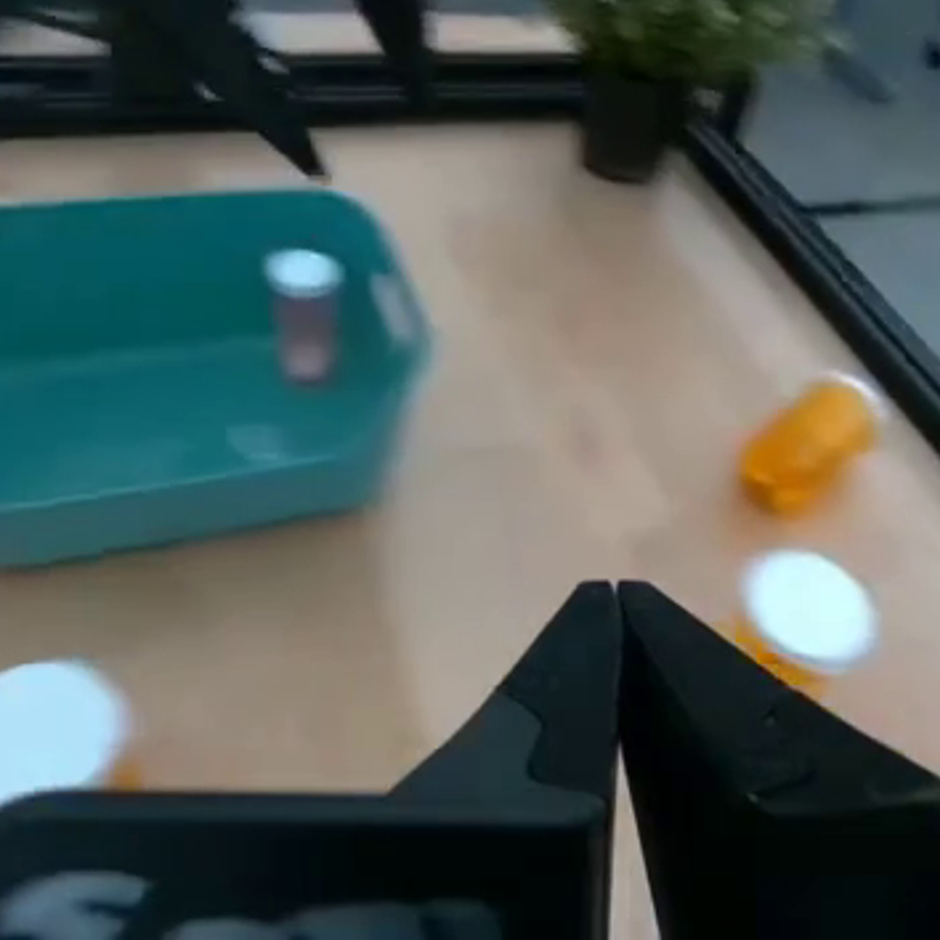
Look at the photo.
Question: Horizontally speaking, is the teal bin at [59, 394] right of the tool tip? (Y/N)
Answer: N

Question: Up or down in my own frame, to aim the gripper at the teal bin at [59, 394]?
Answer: down

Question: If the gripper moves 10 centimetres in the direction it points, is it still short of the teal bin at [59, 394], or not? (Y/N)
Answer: Y

